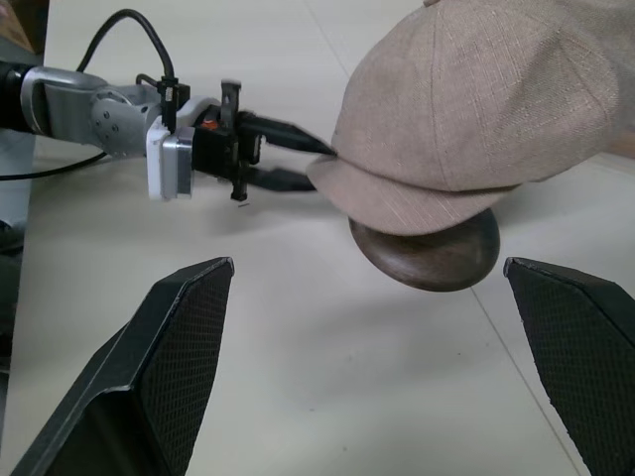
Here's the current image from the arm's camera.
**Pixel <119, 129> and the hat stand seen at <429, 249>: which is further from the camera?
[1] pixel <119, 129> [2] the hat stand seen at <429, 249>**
2

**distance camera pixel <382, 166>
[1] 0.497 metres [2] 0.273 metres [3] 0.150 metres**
2

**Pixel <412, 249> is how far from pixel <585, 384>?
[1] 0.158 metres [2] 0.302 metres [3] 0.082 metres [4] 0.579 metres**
2

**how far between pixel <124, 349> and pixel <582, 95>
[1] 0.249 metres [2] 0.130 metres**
1

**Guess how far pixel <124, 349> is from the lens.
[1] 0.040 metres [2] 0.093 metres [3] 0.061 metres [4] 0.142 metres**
3

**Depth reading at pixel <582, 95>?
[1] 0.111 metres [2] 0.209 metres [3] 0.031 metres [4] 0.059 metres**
2

